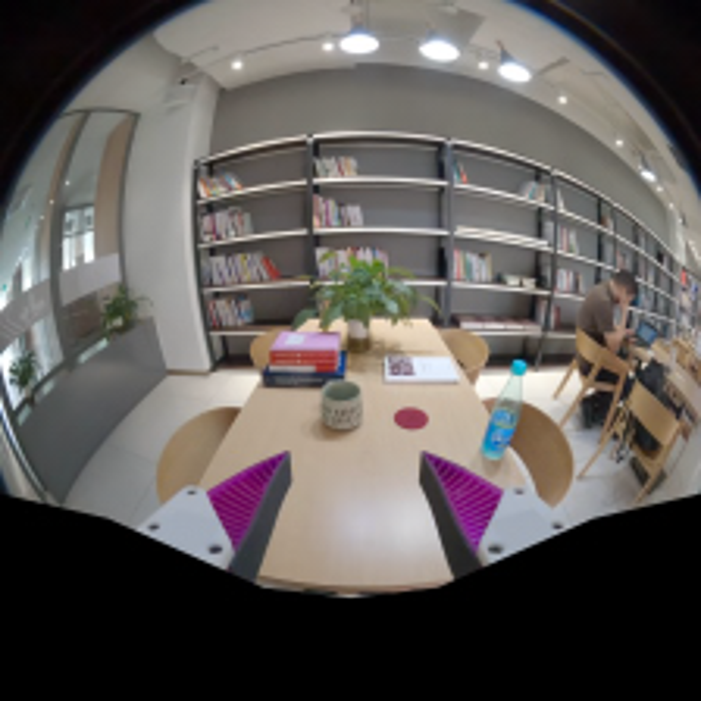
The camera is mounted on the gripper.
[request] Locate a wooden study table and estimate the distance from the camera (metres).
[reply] (352, 470), 0.52 m
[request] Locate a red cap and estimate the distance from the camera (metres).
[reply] Not in the image
